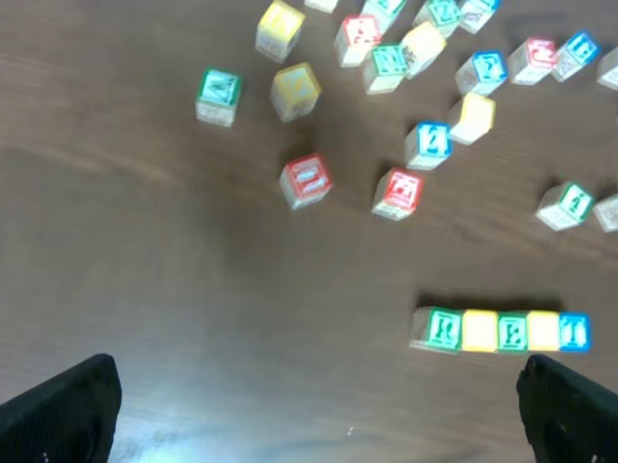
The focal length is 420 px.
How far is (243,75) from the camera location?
0.378 m

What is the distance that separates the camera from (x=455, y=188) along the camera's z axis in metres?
0.397

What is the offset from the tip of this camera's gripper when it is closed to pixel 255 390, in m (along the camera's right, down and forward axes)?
(-0.042, 0.090, 0.229)

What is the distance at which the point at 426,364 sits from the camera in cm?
35.6

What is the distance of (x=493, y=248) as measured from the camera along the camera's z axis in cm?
39.2

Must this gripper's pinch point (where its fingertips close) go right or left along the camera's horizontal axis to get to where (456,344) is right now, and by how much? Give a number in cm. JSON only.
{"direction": "right", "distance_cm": 11.8}

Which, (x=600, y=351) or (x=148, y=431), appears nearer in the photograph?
(x=148, y=431)

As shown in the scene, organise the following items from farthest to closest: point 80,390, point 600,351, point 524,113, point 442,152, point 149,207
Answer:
1. point 524,113
2. point 600,351
3. point 442,152
4. point 149,207
5. point 80,390

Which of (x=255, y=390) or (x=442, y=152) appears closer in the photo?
(x=255, y=390)

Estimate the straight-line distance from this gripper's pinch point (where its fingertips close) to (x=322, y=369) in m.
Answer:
0.255

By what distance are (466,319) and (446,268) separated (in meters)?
0.055

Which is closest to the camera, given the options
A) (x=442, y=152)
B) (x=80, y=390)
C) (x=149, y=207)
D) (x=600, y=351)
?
(x=80, y=390)

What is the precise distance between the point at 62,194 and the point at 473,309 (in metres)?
0.358

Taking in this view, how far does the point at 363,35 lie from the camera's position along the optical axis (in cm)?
37.6

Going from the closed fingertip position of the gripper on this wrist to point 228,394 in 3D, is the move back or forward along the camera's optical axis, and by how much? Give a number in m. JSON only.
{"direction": "forward", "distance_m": 0.225}

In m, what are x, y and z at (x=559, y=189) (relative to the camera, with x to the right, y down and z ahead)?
(0.241, -0.040, 0.396)

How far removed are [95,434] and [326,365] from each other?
0.268 meters

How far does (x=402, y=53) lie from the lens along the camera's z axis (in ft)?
1.250

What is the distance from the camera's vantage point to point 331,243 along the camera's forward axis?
36.2 centimetres

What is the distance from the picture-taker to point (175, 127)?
1.166ft

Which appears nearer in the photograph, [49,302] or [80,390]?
[80,390]

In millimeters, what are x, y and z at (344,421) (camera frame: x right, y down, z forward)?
(28, 152, 333)

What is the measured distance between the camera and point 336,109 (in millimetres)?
389

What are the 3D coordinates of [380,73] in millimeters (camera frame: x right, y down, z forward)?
(63, -140, 369)

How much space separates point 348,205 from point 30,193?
25.4cm

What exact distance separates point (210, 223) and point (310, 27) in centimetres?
21.5

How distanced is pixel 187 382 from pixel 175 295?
6.7 cm
